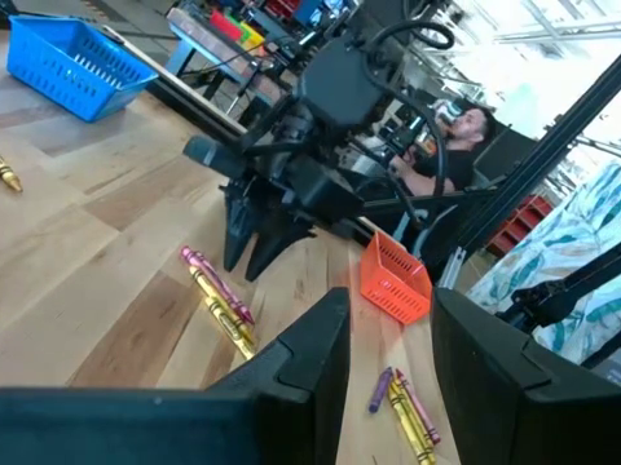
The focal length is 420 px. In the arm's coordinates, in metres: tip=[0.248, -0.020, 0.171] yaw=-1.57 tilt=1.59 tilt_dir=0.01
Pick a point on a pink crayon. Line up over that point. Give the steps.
Pink crayon: pixel (401, 379)
Going straight down, the gripper lands: below the image
Error right in the image ≈ 0.190 m
Error up in the image ≈ 0.308 m
Image right, in the arm's axes = (cos(yaw), sin(yaw)) = (cos(-1.57), sin(-1.57)) = (0.001, -1.000)
Image up, in the arm's axes = (-sin(yaw), cos(yaw)) = (1.000, 0.001)
Move = error right * image right + error up * image up = 0.190 * (0.001, -1.000) + 0.308 * (1.000, 0.001) = (0.308, -0.190) m
Goal = tip + move = (0.248, -0.020) + (0.308, -0.190) = (0.556, -0.210) m
Distance to move = sqrt(0.308^2 + (-0.190)^2) = 0.362 m
Already lined up (within 0.02 m)? 0.362 >= 0.02, so no
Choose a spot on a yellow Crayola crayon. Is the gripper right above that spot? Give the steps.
Yellow Crayola crayon: pixel (220, 314)
Going straight down, the gripper lands: below the image
Error right in the image ≈ -0.024 m
Error up in the image ≈ 0.231 m
Image right, in the arm's axes = (cos(yaw), sin(yaw)) = (cos(-1.57), sin(-1.57)) = (0.001, -1.000)
Image up, in the arm's axes = (-sin(yaw), cos(yaw)) = (1.000, 0.001)
Move = error right * image right + error up * image up = -0.024 * (0.001, -1.000) + 0.231 * (1.000, 0.001) = (0.231, 0.024) m
Goal = tip + move = (0.248, -0.020) + (0.231, 0.024) = (0.479, 0.004) m
Distance to move = sqrt(0.231^2 + 0.024^2) = 0.232 m
Lined up (within 0.02 m)? 0.232 >= 0.02, so no
